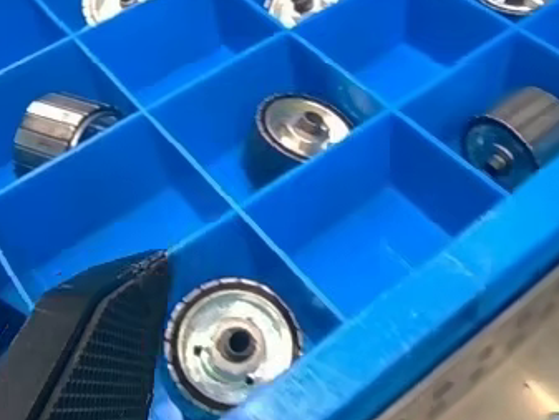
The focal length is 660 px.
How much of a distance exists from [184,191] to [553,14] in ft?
0.46

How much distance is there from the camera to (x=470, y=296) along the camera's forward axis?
138 millimetres

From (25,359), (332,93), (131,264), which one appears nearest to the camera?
(25,359)

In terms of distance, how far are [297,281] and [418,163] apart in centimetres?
5.8

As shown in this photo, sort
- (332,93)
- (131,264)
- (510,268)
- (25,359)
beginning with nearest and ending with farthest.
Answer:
(25,359), (131,264), (510,268), (332,93)

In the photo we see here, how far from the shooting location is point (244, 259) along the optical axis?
194mm

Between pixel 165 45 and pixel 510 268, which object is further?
pixel 165 45

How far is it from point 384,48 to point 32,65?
130mm

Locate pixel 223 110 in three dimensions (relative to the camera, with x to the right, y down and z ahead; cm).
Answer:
(-1.9, -3.4, 22.8)

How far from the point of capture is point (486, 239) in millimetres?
145

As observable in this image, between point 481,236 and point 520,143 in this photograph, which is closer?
point 481,236

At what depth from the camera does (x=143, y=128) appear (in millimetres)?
211

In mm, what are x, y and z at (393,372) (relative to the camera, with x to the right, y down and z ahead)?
(24, 34, 136)

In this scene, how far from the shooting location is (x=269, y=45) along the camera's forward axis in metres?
0.22

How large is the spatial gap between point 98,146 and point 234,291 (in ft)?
0.22

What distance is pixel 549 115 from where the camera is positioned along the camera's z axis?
0.19 meters

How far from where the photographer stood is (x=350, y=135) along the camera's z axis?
0.640ft

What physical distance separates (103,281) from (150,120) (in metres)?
0.13

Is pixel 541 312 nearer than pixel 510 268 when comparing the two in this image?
No

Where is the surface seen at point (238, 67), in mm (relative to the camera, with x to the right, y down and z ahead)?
(-14, -48, 221)

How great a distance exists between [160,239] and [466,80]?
113 mm

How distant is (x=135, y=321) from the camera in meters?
0.09

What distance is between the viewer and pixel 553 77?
0.21 metres
